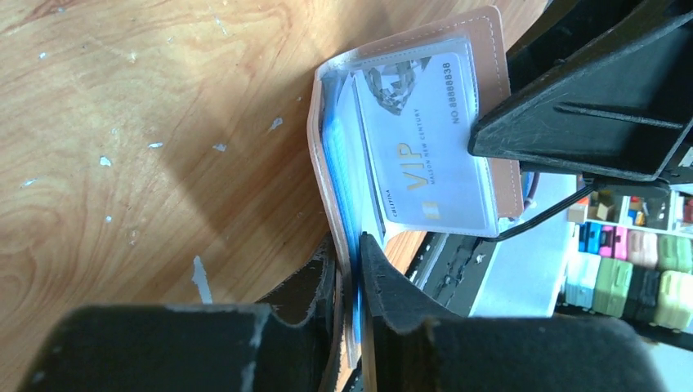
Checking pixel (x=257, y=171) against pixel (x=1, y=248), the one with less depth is pixel (x=1, y=248).
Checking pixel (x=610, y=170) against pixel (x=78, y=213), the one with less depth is pixel (x=78, y=213).
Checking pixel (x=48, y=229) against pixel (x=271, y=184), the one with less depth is pixel (x=48, y=229).
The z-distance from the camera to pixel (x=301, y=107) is 5.8 in.
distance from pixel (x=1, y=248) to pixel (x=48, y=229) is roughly 0.4 in
